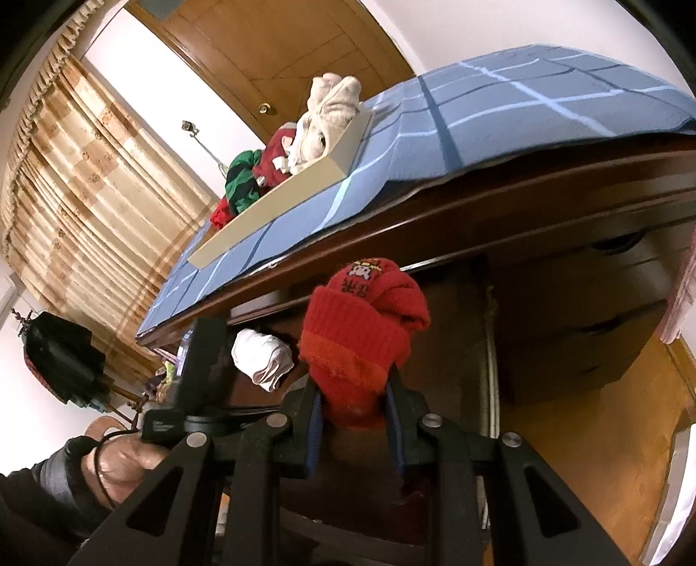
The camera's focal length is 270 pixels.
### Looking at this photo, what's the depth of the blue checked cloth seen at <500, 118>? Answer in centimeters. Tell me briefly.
15.0 centimeters from the camera.

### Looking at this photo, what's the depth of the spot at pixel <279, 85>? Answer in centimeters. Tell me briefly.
102.3 centimeters from the camera.

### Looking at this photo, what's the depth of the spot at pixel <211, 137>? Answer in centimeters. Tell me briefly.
114.1 centimeters from the camera.

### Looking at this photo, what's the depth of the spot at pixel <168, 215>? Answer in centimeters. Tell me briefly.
128.8 centimeters from the camera.

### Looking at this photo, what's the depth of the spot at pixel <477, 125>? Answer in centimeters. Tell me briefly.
15.9 centimeters from the camera.

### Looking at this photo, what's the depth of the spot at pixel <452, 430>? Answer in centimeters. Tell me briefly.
6.9 centimeters from the camera.

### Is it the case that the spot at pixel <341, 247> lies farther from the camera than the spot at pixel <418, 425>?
Yes.

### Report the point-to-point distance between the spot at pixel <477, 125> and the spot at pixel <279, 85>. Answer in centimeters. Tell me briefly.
Roughly 138.3 centimeters in a straight line.

